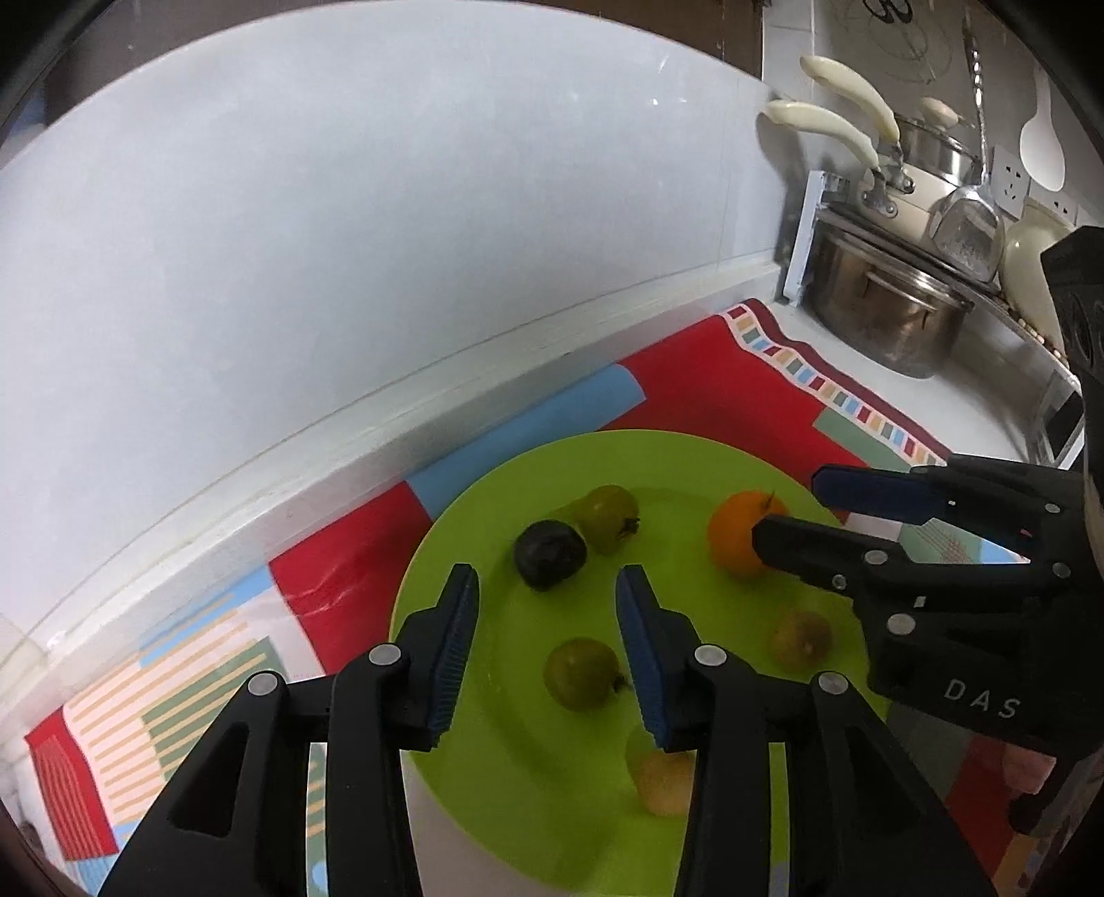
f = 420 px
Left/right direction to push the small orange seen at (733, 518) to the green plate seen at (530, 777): left.
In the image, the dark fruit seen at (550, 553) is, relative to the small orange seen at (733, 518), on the left.
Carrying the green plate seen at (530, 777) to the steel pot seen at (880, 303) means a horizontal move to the right in the frame.
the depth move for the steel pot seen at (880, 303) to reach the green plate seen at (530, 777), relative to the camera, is closer
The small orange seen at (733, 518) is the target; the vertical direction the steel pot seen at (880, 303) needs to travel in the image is down.
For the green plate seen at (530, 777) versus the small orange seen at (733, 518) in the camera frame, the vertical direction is down.
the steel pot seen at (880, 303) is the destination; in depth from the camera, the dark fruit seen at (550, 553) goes farther
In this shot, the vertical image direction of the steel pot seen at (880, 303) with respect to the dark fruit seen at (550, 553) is up.
